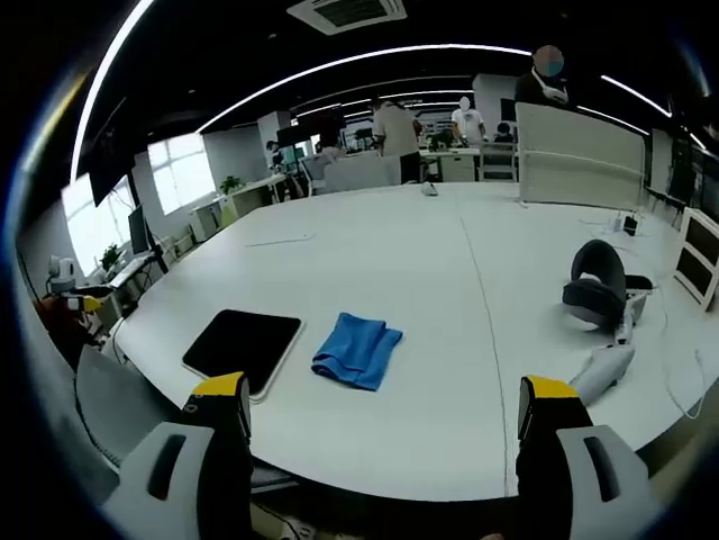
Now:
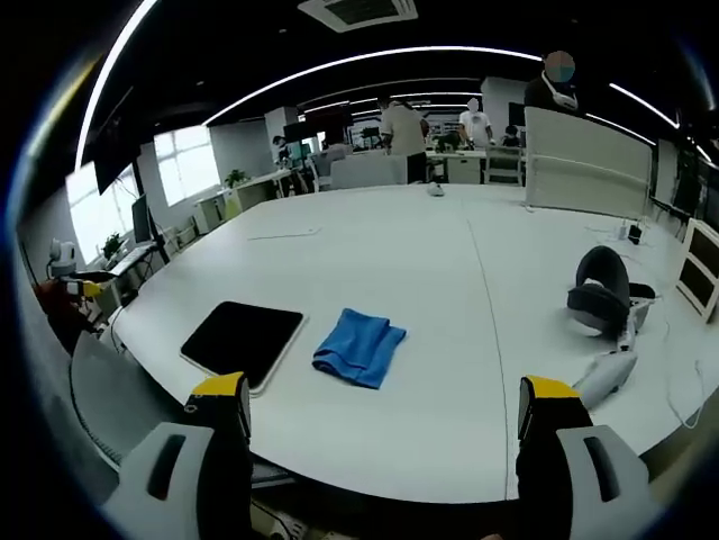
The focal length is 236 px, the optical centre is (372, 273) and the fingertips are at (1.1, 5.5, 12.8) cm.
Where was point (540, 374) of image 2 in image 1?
[540, 373]
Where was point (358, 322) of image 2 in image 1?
[355, 326]
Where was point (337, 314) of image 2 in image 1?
[334, 318]
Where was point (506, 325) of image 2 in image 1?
[501, 323]
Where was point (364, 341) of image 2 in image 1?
[361, 344]
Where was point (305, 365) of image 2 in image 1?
[304, 369]
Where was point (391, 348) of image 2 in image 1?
[388, 350]
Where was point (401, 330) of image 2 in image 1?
[398, 331]
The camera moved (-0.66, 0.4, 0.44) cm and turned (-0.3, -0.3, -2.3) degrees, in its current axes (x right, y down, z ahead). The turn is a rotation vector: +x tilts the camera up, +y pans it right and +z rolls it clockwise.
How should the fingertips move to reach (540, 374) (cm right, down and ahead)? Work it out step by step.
Match in image 1: (540, 373)
Lens distortion: too large to triangulate
Depth ~ 21.7 cm
Right of the camera ~ 20.7 cm
Down from the camera ~ 12.3 cm
Offset = (right, down, depth) - fingertips = (20.7, 12.3, 21.7) - (1.1, 5.5, 12.8) = (19.6, 6.8, 8.9) cm
Is that point where the fingertips would close? no
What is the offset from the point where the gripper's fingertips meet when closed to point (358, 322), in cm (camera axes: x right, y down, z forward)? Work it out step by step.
Match in image 1: (355, 326)
Lens distortion: small
Corrected for the turn = (355, 326) rotated by (0.3, 0.3, 2.3) degrees = (354, 324)
Disparity in x = 354 - 358 = -4 px, too small to triangulate
Depth ~ 32.4 cm
Right of the camera = (x - centre x) * depth / focal length = (358 - 372) * 32.4 / 236 = -1.9 cm
Down from the camera = (y - centre y) * depth / focal length = (322 - 273) * 32.4 / 236 = 6.7 cm
Offset = (right, down, depth) - fingertips = (-1.9, 6.7, 32.4) - (1.1, 5.5, 12.8) = (-3.0, 1.2, 19.6) cm
Is that point where the fingertips would close? no
